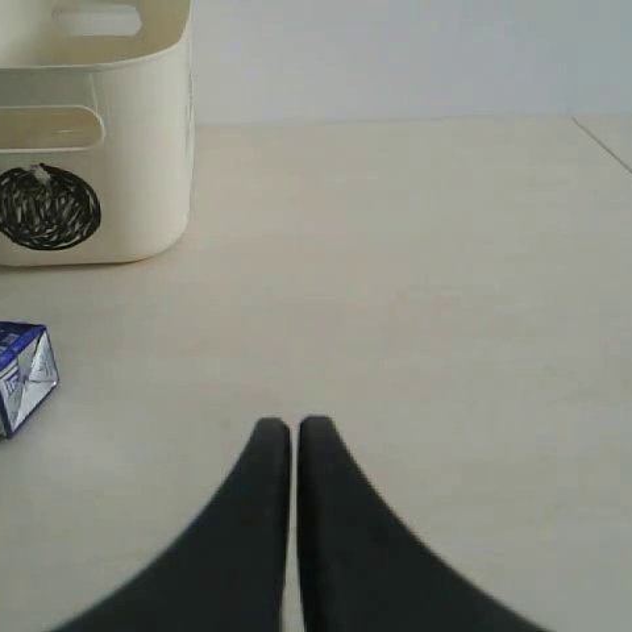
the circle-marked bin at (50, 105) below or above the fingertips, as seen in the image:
Above.
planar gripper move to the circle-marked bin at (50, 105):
142 mm left; 39 mm up.
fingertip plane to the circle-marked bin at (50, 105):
293 mm.
